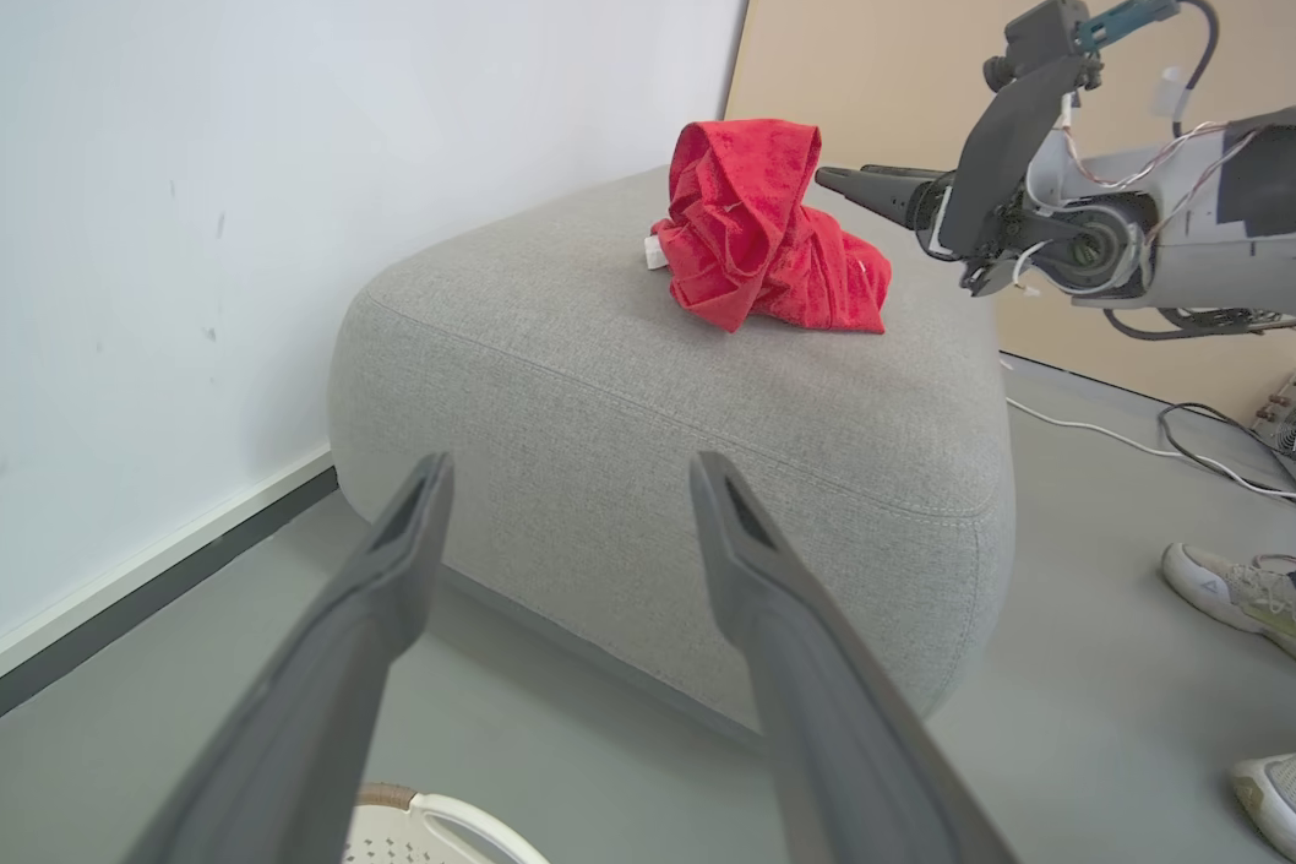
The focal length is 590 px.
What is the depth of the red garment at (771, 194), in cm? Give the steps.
Real size ≈ 13.0 cm
Opposite edges: (771, 315), (772, 119)
Size in pixels = √((772 − 771)² + (315 − 119)²) = 196 px
Distance from the camera = focal length × real size / size in pixels = 590 × 13.0 / 196 = 39.1 cm
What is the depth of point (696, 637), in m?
0.42
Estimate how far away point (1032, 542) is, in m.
0.80
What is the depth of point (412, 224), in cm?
67.3
